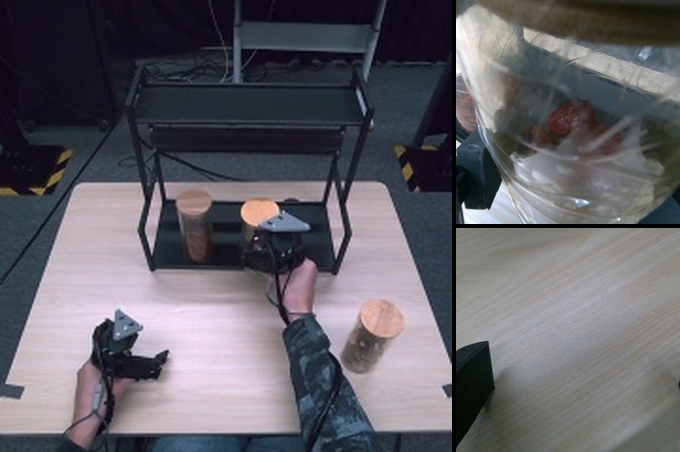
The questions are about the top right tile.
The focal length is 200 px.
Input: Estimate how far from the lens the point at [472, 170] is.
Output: The z-distance from the camera to the point at [472, 170] is 67 millimetres.
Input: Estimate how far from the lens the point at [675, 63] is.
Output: The z-distance from the camera to the point at [675, 63] is 213 millimetres.
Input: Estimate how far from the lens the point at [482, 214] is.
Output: The z-distance from the camera to the point at [482, 214] is 170 millimetres.
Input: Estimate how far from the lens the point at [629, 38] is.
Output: The z-distance from the camera to the point at [629, 38] is 212 millimetres.
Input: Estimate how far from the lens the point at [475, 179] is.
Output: The z-distance from the camera to the point at [475, 179] is 68 millimetres.
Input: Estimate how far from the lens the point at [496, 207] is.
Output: The z-distance from the camera to the point at [496, 207] is 176 millimetres.
